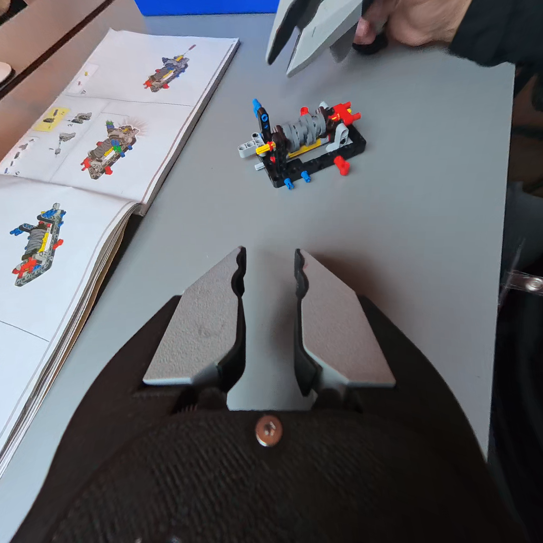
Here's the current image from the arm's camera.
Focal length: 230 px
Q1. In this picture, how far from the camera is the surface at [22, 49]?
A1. Around 0.348 metres.

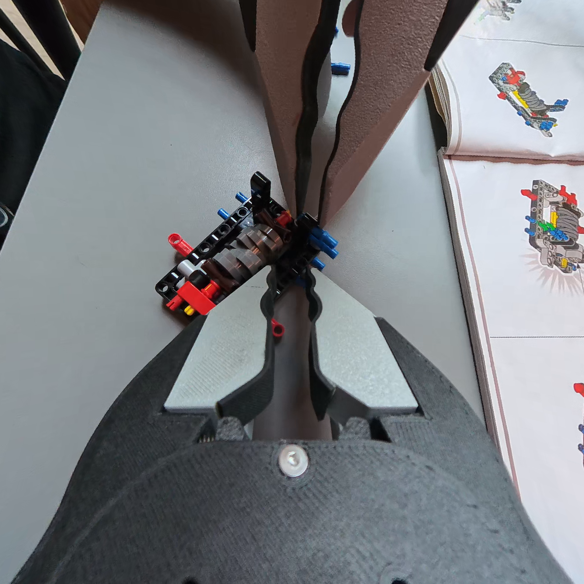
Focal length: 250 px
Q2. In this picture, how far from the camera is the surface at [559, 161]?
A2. Around 0.183 metres.

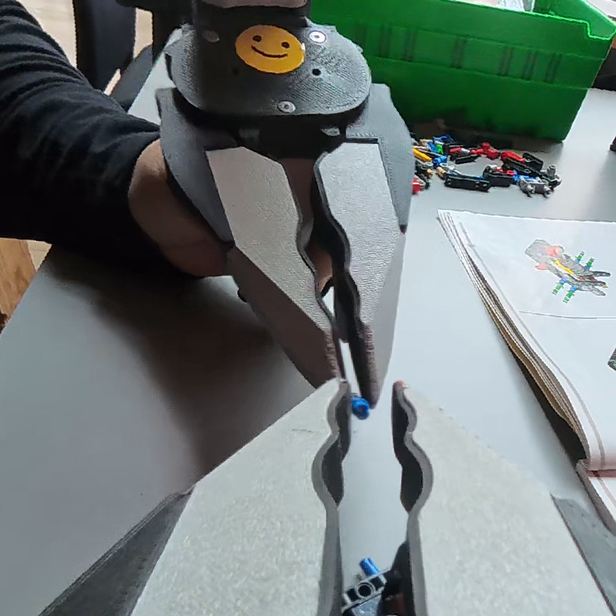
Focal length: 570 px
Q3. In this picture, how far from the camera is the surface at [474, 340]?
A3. Around 0.328 metres.

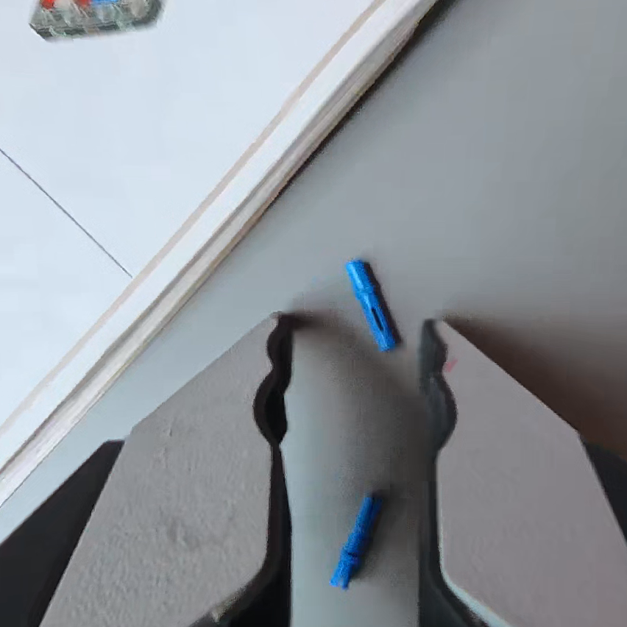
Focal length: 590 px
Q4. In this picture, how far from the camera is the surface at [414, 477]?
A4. Around 0.150 metres.

